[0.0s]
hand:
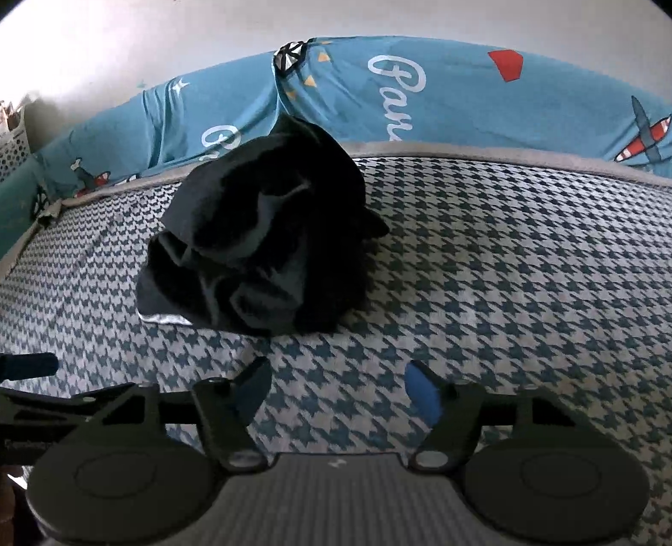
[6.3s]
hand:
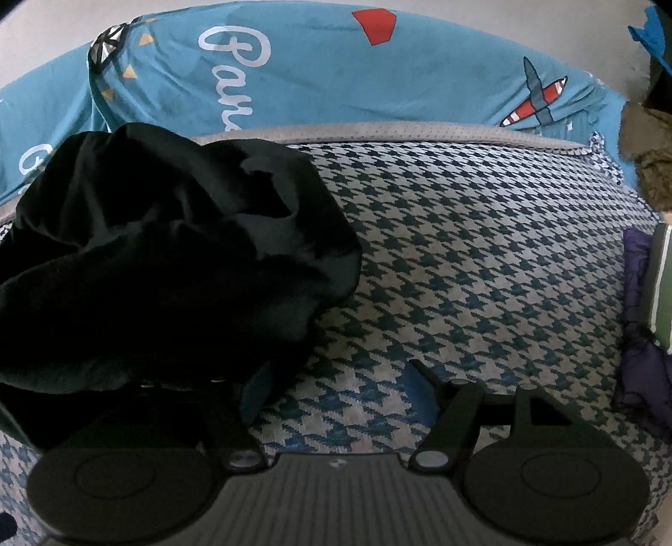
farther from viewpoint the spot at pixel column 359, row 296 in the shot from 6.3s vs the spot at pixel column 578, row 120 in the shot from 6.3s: The spot at pixel column 578, row 120 in the shot from 6.3s
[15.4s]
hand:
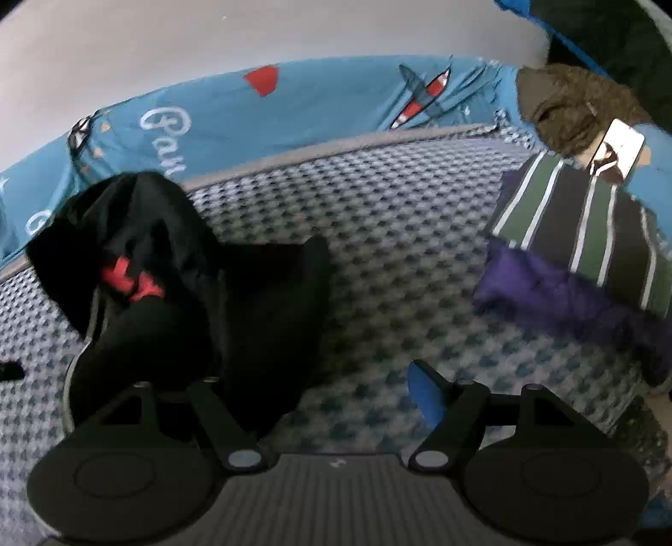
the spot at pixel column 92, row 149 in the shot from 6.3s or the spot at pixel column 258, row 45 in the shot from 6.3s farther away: The spot at pixel column 258, row 45 in the shot from 6.3s
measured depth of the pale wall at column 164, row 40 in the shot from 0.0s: 0.440 m
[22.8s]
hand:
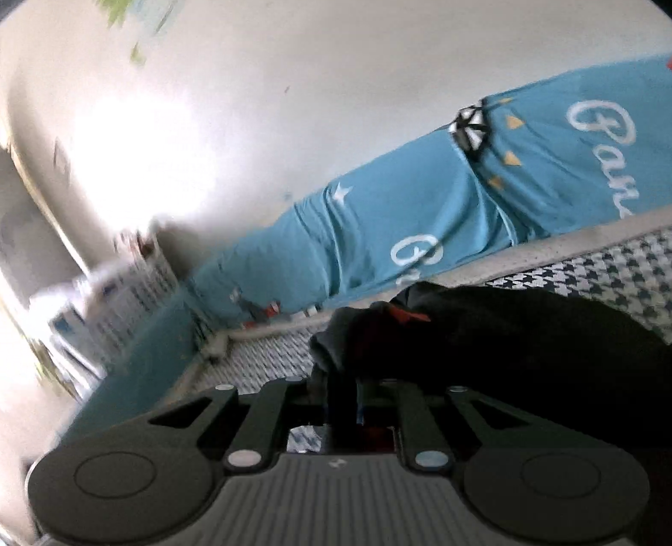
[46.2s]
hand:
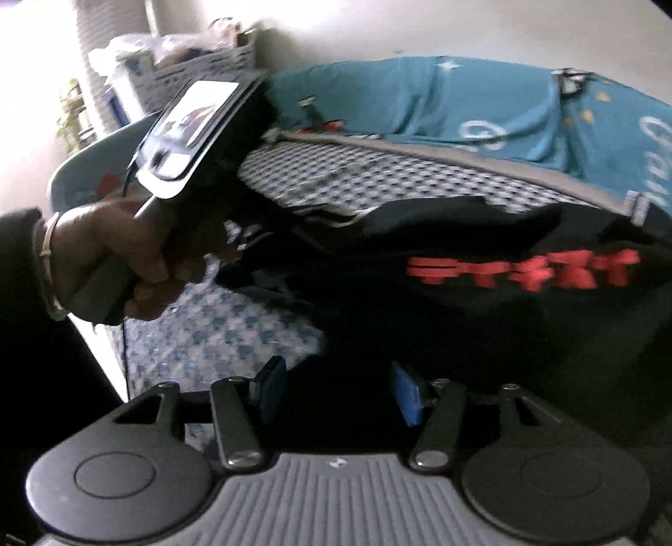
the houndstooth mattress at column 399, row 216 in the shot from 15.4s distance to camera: 0.370 m
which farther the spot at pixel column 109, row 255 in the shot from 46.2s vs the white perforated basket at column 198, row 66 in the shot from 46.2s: The white perforated basket at column 198, row 66 in the shot from 46.2s
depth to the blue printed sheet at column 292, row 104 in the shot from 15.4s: 0.485 m
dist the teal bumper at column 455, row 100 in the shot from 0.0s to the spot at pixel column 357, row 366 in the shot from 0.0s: 0.397 m
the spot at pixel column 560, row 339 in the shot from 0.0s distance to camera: 0.205 m
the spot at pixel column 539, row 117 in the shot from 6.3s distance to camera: 0.425 m
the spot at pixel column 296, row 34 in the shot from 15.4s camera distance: 0.504 m
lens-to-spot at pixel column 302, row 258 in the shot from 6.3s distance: 0.140 m
